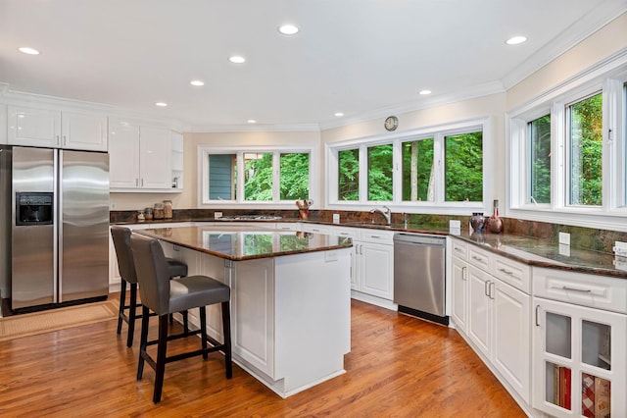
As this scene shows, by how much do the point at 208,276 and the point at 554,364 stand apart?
2356 mm

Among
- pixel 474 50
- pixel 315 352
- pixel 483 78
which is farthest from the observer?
pixel 483 78

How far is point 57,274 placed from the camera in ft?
13.8

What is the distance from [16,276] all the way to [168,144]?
243 cm

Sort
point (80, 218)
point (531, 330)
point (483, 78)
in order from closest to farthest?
1. point (531, 330)
2. point (483, 78)
3. point (80, 218)

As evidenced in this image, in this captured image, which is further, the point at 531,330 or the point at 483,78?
the point at 483,78

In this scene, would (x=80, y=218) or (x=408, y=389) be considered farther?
(x=80, y=218)

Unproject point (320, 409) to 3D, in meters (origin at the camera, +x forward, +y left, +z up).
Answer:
(2.16, -0.04, -1.16)

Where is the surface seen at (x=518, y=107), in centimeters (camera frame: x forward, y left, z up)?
(338, -185, 92)

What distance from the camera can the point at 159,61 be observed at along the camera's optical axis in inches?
125

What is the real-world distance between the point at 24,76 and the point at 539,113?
4.75 m

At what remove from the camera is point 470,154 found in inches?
165

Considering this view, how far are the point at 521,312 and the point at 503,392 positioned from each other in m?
0.61

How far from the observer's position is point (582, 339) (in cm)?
187

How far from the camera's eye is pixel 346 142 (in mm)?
5402

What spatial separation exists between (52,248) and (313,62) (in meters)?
3.50

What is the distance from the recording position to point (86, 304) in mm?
4320

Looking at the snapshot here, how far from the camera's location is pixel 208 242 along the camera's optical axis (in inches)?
102

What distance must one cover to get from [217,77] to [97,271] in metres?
2.74

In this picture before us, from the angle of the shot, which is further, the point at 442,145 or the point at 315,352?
the point at 442,145

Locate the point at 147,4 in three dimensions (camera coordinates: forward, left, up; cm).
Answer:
(226, 100, 123)

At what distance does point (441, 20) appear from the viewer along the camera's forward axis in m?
2.45

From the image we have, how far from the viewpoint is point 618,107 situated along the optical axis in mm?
2332
